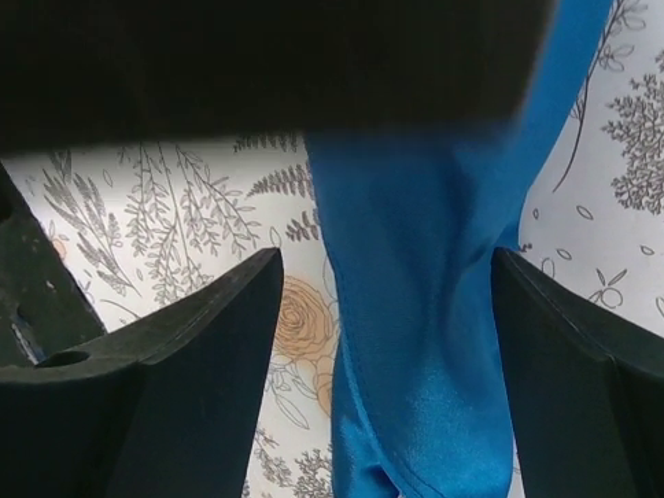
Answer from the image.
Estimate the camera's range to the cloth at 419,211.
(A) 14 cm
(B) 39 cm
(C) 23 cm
A

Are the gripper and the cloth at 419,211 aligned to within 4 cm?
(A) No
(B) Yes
B

